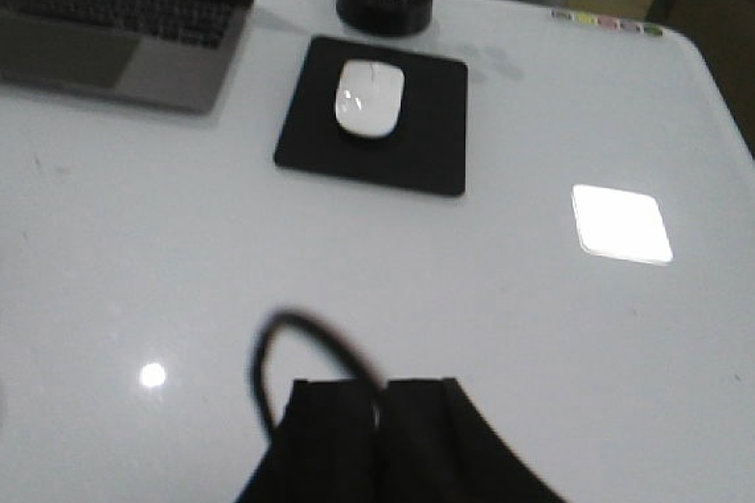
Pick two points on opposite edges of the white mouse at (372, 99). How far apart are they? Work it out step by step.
Physical span ≈ 5.9 cm
Edges: (336, 93), (400, 104)
Apparent span = √((400 − 336)² + (104 − 93)²) = 65 px
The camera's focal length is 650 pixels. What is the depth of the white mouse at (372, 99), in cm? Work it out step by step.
Depth = focal length × physical span / apparent span = 650 × 5.9 / 65 = 59.0 cm
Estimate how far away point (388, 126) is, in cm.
57.5
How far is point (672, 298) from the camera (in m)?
0.503
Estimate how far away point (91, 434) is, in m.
0.374
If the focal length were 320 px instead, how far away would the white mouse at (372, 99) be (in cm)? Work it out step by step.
Depth = focal length × physical span / apparent span = 320 × 5.9 / 65 = 29.0 cm
